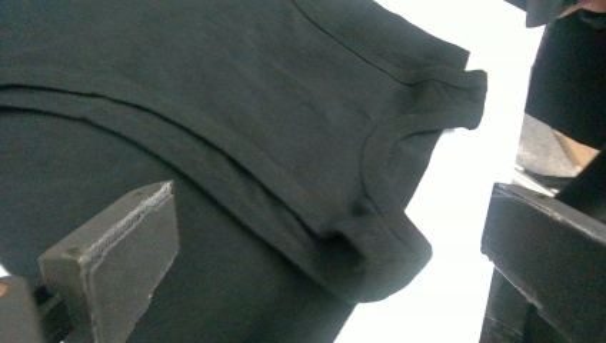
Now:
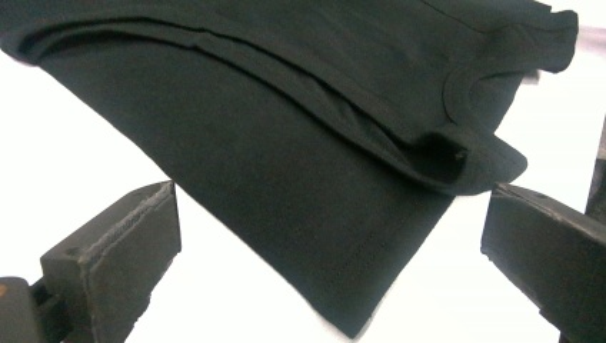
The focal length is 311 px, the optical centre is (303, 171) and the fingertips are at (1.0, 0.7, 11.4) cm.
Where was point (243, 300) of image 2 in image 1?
out of view
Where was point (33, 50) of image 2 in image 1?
out of view
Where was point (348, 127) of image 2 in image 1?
[256, 214]
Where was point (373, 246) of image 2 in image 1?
out of view
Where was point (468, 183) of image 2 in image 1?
[368, 292]
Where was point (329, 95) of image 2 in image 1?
[238, 172]
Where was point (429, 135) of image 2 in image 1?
[334, 232]
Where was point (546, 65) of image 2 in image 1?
[460, 124]
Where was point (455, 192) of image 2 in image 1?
[357, 300]
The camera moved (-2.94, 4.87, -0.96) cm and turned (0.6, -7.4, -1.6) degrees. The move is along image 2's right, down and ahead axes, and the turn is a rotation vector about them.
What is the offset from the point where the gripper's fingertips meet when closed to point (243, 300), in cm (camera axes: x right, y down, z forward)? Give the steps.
Match in image 1: out of view, so can't triangulate
Depth by eye: about 11.9 cm
Right of the camera = (x - centre x) * depth / focal length = (243 - 303) * 11.9 / 311 = -2.3 cm
Down from the camera = (y - centre y) * depth / focal length = (300 - 171) * 11.9 / 311 = 4.9 cm
Offset = (right, down, depth) - fingertips = (-2.3, 4.9, 11.9) - (1.0, 0.7, 11.4) = (-3.3, 4.2, 0.5) cm
Is that point where the fingertips would close? no
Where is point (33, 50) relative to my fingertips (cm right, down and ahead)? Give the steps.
Match in image 1: out of view, so can't triangulate
Depth by eye: about 17.4 cm
Right of the camera = (x - centre x) * depth / focal length = (33 - 303) * 17.4 / 311 = -15.1 cm
Down from the camera = (y - centre y) * depth / focal length = (50 - 171) * 17.4 / 311 = -6.8 cm
Offset = (right, down, depth) - fingertips = (-15.1, -6.8, 17.4) - (1.0, 0.7, 11.4) = (-16.1, -7.5, 6.0) cm
Is that point where the fingertips would close? no
